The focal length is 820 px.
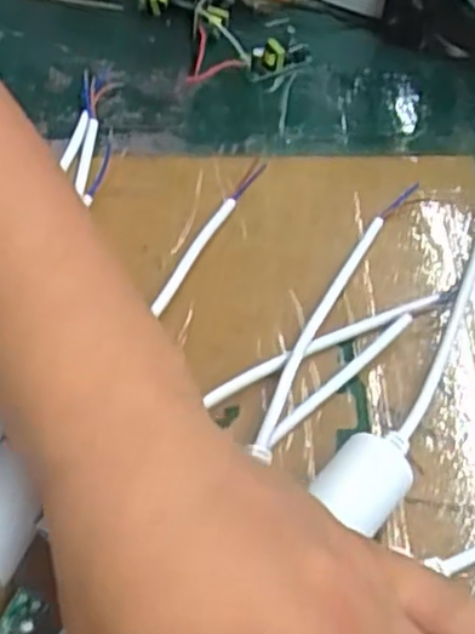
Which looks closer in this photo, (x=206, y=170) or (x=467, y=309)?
(x=467, y=309)

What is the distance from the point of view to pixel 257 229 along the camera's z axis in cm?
37.2

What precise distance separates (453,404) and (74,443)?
0.170 meters

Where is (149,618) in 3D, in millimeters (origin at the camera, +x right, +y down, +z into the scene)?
(-21, 72, 195)

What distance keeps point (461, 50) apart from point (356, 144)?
0.280 ft

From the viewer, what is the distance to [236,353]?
341 millimetres

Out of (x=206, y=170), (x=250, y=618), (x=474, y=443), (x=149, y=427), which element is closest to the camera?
(x=250, y=618)

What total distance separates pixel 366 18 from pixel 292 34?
48mm

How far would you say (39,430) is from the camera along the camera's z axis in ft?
0.710

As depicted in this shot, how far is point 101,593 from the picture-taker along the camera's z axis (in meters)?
0.201

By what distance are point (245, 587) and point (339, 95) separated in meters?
0.294

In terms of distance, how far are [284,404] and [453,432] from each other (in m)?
0.068

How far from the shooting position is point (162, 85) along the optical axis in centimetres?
43.0

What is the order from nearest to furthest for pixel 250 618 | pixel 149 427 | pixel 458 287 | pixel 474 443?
pixel 250 618 < pixel 149 427 < pixel 474 443 < pixel 458 287

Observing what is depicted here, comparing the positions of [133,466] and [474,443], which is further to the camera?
[474,443]

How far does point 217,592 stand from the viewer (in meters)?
0.198

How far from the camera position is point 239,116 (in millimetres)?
419

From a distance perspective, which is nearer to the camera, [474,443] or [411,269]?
[474,443]

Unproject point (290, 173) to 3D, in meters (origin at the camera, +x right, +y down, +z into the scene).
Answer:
(0.025, -0.067, 0.385)

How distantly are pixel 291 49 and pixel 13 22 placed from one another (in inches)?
5.89

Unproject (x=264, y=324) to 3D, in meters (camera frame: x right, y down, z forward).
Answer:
(0.012, 0.003, 0.346)

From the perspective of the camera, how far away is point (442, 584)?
236mm

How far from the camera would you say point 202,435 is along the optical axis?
23.1cm
